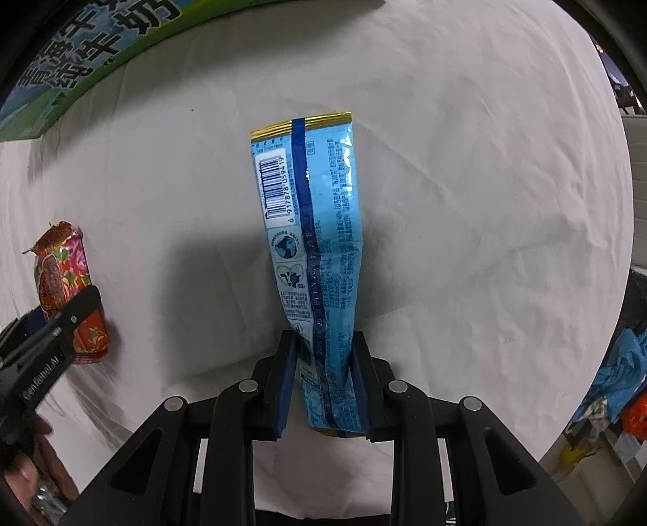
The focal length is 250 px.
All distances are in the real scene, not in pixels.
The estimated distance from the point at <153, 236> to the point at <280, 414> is 5 inches.
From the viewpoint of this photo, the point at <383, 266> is 5 inches away.
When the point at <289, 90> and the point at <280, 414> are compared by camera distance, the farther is the point at <289, 90>.
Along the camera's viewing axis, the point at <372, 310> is 5 inches out.
